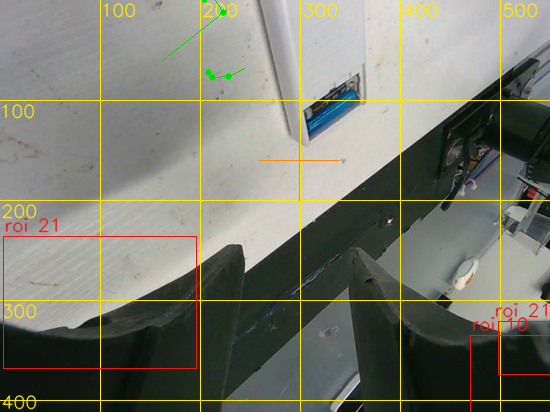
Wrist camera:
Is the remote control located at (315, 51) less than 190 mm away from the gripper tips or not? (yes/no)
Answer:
yes
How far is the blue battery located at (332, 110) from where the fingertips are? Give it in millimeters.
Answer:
102 mm
